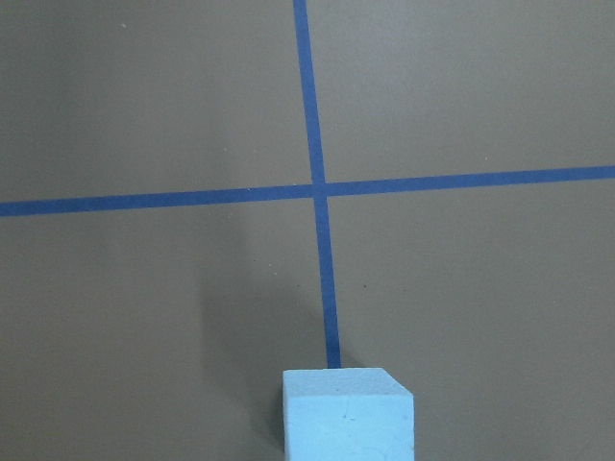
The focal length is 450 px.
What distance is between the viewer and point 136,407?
309 mm

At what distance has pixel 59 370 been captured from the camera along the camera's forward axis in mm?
306

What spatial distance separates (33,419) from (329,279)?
22.5 centimetres

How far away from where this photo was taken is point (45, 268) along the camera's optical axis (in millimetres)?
311

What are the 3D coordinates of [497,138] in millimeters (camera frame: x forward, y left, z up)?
(348, -148, 73)

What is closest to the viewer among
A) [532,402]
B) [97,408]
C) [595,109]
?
[97,408]

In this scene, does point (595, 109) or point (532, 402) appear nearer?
point (532, 402)

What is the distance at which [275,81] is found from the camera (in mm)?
336

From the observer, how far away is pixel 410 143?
0.342 m

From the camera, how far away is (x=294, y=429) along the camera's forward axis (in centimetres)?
22.2

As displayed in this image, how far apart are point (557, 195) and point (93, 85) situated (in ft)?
1.184

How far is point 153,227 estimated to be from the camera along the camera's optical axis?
1.049 ft

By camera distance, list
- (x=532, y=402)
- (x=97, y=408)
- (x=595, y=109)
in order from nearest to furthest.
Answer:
(x=97, y=408) < (x=532, y=402) < (x=595, y=109)

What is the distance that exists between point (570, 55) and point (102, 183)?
378mm

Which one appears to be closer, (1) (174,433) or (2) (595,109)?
(1) (174,433)

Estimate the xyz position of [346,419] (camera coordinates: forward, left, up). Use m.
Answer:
(0.224, -0.020, -0.094)

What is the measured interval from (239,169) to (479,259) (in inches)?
7.61

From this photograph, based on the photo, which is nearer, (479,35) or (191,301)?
(191,301)

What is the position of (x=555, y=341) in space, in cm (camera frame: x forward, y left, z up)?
(33.9, -18.9, -8.3)

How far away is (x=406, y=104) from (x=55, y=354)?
1.026 ft

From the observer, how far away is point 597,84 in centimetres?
35.9

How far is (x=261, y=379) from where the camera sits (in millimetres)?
318

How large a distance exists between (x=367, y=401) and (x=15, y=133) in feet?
0.979
